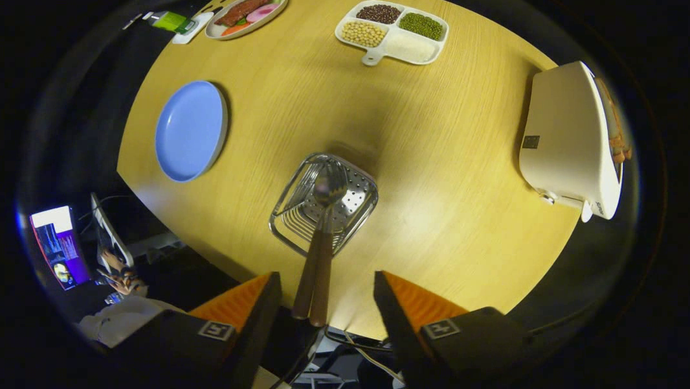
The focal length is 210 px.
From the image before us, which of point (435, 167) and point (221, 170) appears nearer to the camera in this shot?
point (435, 167)

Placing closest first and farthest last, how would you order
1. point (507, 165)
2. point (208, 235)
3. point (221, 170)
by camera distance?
1. point (507, 165)
2. point (221, 170)
3. point (208, 235)

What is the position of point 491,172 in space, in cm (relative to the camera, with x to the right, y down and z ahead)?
(20.0, -3.5, 23.7)

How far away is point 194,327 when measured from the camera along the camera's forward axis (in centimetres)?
5.3

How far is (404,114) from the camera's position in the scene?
0.25 metres

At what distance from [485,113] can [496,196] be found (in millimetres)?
132

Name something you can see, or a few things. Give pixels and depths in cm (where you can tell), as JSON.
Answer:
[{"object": "round wooden table", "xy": [429, 147], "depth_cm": 24.8}, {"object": "blue plate", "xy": [191, 129], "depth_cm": 29.8}, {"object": "wire cutlery holder", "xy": [325, 209]}, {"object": "lit screen", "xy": [59, 245]}, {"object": "white appliance", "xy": [571, 139]}]

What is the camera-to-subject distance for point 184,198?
32.8 centimetres

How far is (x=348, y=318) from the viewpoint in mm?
309

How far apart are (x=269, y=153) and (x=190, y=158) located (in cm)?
17.3

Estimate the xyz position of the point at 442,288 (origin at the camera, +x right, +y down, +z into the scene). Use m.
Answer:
(0.150, 0.161, 0.268)

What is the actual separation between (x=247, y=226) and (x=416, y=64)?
38.0cm

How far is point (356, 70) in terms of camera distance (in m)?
0.25

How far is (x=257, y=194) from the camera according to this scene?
0.977 ft

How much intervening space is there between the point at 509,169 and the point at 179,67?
0.70 metres

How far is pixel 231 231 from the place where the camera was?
318 millimetres

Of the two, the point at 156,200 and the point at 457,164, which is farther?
the point at 156,200

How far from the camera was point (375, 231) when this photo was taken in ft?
0.90
